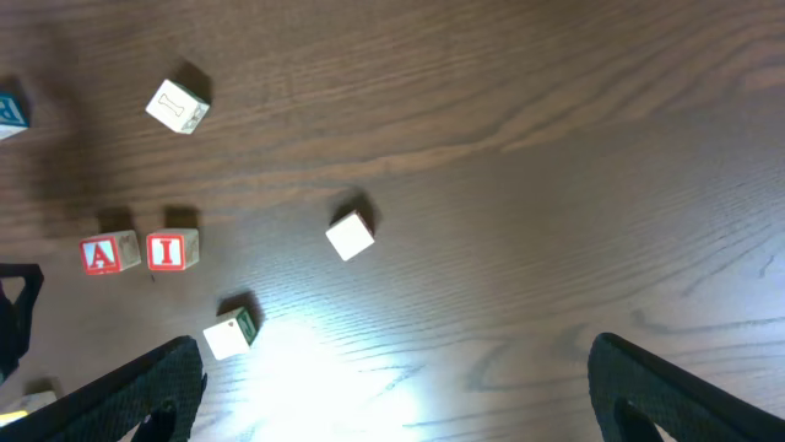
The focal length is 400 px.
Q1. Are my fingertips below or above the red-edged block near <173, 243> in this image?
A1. below

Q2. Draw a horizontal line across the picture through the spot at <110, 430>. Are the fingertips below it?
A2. no

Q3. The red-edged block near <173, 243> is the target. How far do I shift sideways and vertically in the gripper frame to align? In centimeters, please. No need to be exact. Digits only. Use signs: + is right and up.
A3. -18, -8

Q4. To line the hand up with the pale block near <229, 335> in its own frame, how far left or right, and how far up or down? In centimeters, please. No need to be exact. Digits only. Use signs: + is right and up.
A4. -14, -16

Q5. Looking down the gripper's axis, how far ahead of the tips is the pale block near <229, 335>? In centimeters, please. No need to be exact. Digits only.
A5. 19

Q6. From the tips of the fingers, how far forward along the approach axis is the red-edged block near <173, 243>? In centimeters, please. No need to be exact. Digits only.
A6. 21

